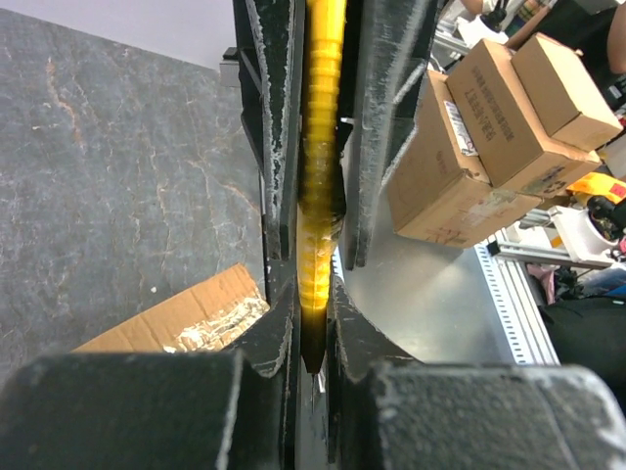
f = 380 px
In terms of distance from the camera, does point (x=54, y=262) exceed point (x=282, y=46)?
yes
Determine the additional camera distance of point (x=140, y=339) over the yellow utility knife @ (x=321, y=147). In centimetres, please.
Just about 23.3 centimeters.
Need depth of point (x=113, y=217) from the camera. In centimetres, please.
That's 51.5 centimeters.
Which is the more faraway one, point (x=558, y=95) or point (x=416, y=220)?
The more distant is point (x=416, y=220).
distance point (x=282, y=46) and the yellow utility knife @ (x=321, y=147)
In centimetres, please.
approx 2.5 centimeters
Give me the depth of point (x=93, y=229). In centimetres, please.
I'd estimate 49.6 centimeters.
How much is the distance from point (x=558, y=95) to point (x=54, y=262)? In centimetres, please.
Roughly 70.6 centimeters.
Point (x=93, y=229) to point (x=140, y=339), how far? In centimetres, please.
About 23.7 centimeters, straight-line.
